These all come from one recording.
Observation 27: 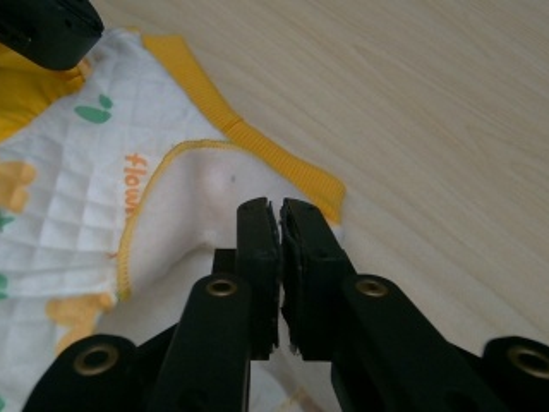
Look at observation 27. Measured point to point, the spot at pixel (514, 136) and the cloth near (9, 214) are 22.3 cm apart.
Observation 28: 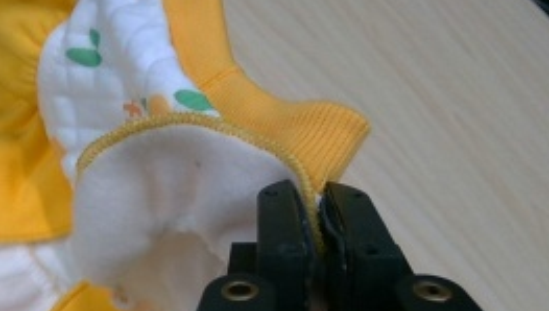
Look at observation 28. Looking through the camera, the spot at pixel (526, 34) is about 36.7 cm away.
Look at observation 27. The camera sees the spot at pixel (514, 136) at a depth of 19.7 cm.
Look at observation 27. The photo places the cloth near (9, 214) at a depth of 10.9 cm.
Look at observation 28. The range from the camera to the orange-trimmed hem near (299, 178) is 9.3 cm.
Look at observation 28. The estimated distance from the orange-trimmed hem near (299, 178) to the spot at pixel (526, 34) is 35.1 cm.
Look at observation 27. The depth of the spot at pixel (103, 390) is 5.0 cm.
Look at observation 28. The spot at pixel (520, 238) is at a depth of 25.2 cm.
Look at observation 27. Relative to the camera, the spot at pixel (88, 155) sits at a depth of 12.5 cm.
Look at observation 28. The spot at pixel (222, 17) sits 14.8 cm from the camera.
